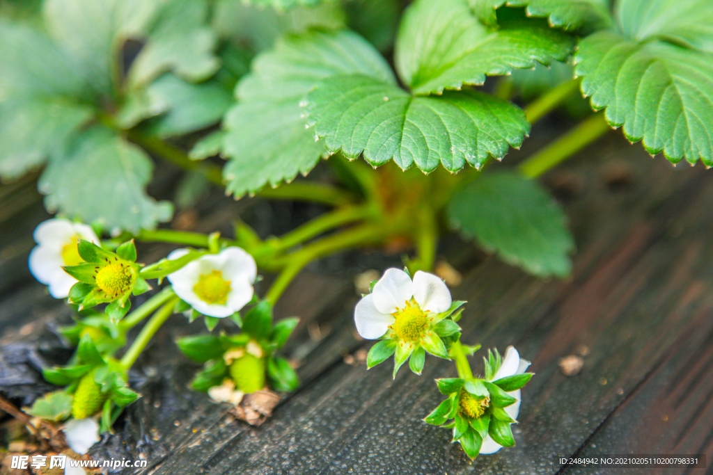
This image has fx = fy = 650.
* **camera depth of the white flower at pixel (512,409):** 16.0cm
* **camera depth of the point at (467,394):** 15.3cm
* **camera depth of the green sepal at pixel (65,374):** 16.6cm
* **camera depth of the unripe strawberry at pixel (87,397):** 16.6cm
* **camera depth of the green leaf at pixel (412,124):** 16.2cm
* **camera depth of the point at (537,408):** 18.0cm
